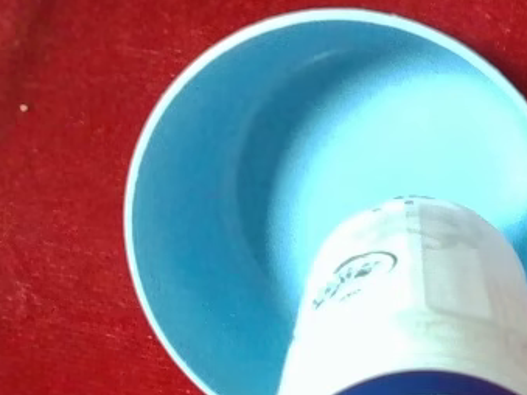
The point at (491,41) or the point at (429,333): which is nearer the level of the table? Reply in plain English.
It's the point at (491,41).

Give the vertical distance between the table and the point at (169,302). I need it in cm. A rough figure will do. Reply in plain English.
Its height is 5 cm.

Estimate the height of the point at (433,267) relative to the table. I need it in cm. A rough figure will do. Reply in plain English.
Its height is 15 cm.

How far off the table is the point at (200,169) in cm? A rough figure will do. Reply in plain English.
Its height is 3 cm.

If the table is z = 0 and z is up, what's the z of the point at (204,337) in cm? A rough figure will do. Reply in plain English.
Its height is 5 cm.

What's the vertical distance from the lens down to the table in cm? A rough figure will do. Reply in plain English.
The camera is at 28 cm.

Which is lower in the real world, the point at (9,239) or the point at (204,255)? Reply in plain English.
It's the point at (9,239).

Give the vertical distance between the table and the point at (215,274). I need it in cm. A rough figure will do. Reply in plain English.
It's 3 cm up.

